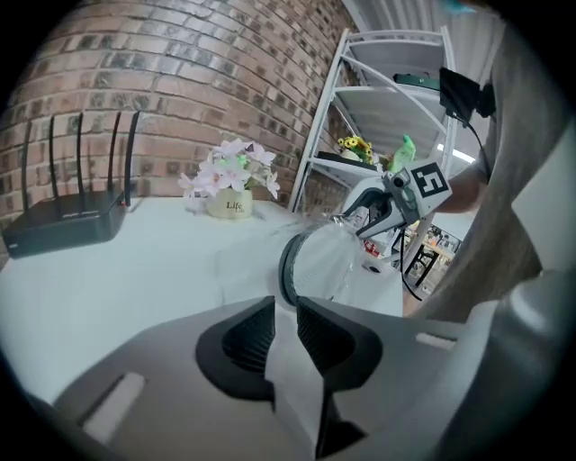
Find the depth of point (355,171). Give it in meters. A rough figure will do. About 0.49 meters
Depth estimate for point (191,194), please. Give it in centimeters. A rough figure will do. About 25 centimeters
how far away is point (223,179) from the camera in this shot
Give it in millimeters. About 239 millimeters
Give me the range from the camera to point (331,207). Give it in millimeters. About 1203 millimeters
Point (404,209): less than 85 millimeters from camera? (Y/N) N
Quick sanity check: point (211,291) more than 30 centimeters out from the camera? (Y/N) N
